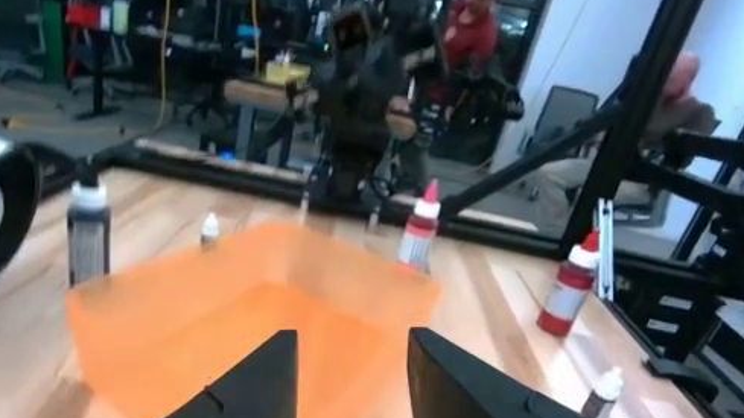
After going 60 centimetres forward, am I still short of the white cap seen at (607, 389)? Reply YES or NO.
NO
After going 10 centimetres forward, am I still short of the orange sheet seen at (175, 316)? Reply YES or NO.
YES
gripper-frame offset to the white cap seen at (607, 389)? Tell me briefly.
Go 9.2 inches right, 7.0 inches down and 9.8 inches forward.
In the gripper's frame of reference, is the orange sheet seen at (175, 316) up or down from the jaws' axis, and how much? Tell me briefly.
The gripper should go 5.0 inches down.
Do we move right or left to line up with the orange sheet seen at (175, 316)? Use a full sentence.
Measured against the claw, the orange sheet seen at (175, 316) lies left.
